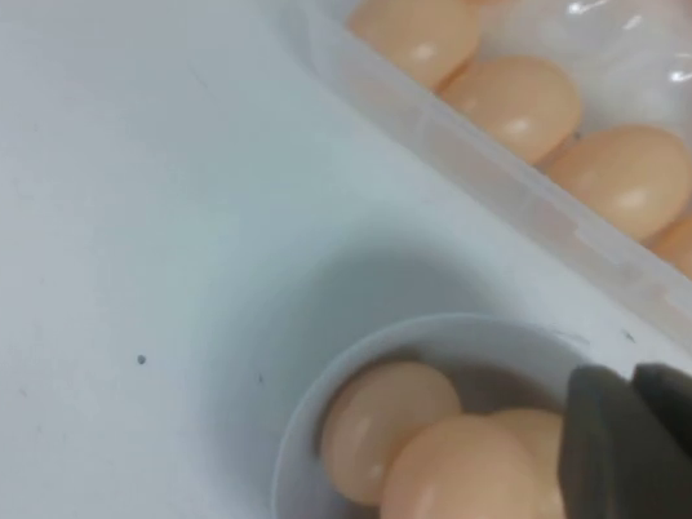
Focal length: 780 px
What distance is the eggs at <455, 498> from the camera at? No need to be exact. Reply in plain English.
The distance between the lens and the eggs at <455, 498> is 9 inches.
What distance is the bowl at <300, 430> from the camera at? No need to be exact. Reply in plain English.
Looking through the camera, the bowl at <300, 430> is about 10 inches away.
Which object has the greater depth, the egg box at <486, 169> or the point at <100, 185>? Reply in plain English.
Between the egg box at <486, 169> and the point at <100, 185>, the more distant from the lens is the point at <100, 185>.
Which is farther from the spot the photo was taken from, the point at <555, 84> or the point at <508, 505>? Reply in plain English.
Between the point at <555, 84> and the point at <508, 505>, the object deeper in the scene is the point at <555, 84>.
How far away does the point at <114, 371> sit from the point where this was shot? No need to be exact. Reply in plain English.
As far as I can tell, the point at <114, 371> is 12 inches from the camera.
Estimate depth: the point at <497, 97>. No need to be exact. Reply in plain English.
Seen from the camera, the point at <497, 97> lies at a depth of 11 inches.
